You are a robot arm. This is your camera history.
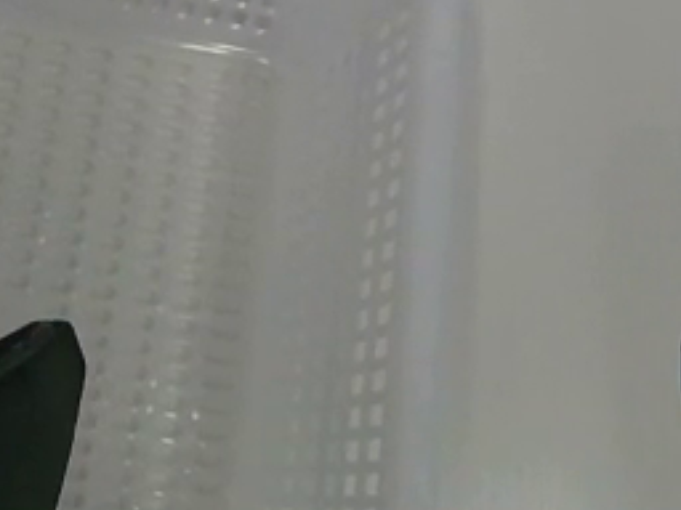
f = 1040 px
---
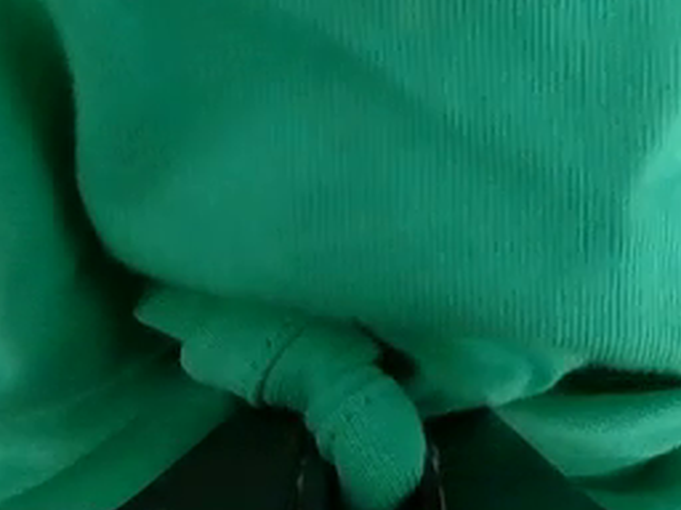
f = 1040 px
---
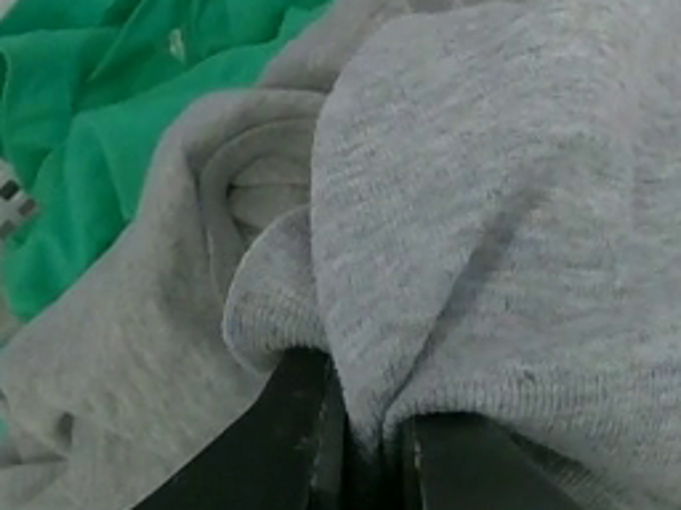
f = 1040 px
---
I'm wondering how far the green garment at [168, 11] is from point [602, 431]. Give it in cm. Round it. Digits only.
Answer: 25
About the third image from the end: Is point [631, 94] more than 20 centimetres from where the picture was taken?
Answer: yes
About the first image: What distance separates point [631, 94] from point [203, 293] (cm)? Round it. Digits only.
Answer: 22
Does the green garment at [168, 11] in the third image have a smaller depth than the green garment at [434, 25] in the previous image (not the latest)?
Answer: no
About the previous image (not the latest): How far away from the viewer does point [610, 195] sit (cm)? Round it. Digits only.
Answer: 9
